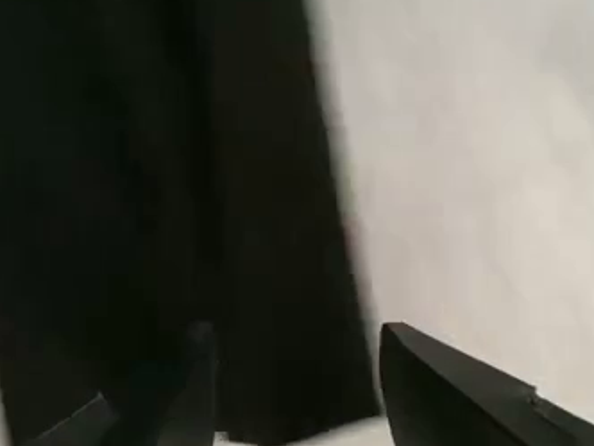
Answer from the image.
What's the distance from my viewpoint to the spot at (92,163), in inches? 6.6 in.
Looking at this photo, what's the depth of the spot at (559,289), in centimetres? 19.8 cm.
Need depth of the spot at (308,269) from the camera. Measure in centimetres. 17.5 cm.
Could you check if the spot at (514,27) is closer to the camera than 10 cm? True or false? False.
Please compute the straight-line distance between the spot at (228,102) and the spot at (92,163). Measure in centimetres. 4.5 cm.
